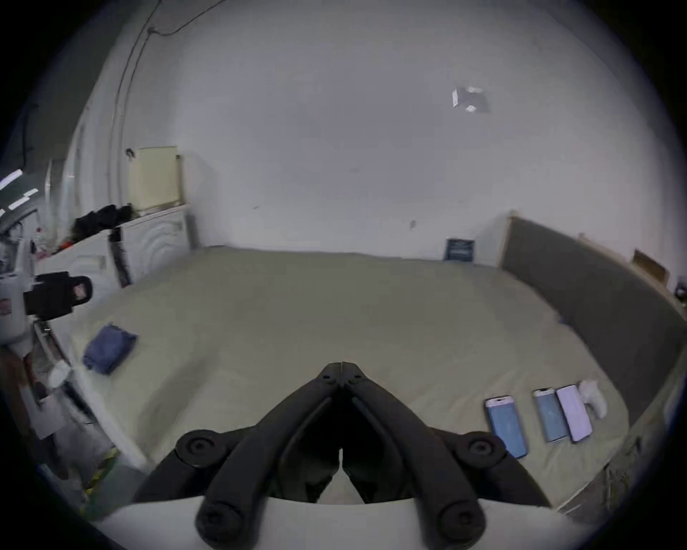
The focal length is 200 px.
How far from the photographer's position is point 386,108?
0.831m

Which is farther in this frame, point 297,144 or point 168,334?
point 297,144

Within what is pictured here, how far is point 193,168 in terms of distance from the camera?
1118 millimetres

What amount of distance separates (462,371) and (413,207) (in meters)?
0.899

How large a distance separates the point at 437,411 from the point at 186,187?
1912 mm

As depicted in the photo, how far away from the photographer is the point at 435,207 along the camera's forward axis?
3.332 feet

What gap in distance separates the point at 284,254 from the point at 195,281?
0.493 meters

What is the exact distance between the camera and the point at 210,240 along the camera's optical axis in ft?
4.408

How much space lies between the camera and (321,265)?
0.945 metres

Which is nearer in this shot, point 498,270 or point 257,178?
point 498,270

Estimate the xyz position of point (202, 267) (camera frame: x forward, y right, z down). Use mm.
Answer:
(905, -740, -43)

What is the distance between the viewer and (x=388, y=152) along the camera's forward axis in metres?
0.939

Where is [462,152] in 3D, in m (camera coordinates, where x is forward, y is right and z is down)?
(0.856, 0.646, -0.673)

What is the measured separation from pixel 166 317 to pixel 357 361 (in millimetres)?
638

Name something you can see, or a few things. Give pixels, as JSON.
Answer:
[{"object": "white controller", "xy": [595, 398]}]

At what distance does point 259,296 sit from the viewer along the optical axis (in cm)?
66.1

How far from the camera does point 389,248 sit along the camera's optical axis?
1.156 meters

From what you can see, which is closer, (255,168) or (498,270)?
(498,270)
